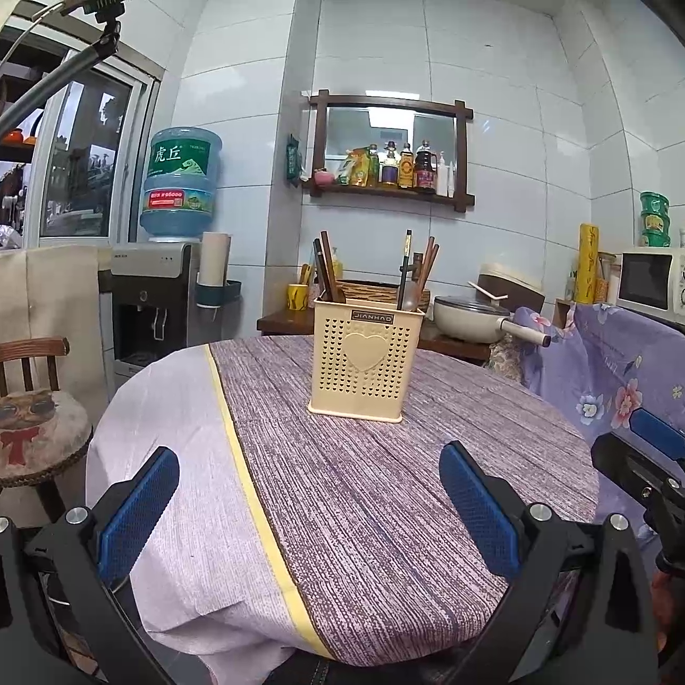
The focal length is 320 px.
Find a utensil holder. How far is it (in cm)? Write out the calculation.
Location: (364, 343)
Endpoints: (314, 353), (412, 365)
Span in the image = sqrt((412 - 314)**2 + (365 - 353)**2) = 99 px
Actual span ~ 12.9 cm
Distance from the camera = focal length * actual span / span in the image = 320 * 12.9 / 99 = 41.7 cm
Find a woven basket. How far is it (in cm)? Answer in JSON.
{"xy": [370, 291], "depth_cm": 101.2}
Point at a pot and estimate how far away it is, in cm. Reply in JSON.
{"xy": [466, 320], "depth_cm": 93.0}
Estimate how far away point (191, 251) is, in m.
0.89
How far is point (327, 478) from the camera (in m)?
0.30
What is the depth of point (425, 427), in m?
0.42
